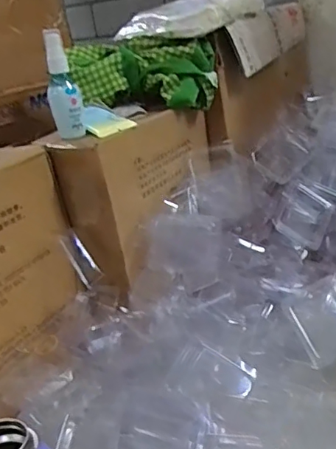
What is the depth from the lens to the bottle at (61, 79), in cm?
62.9
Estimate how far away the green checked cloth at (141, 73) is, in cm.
75.0
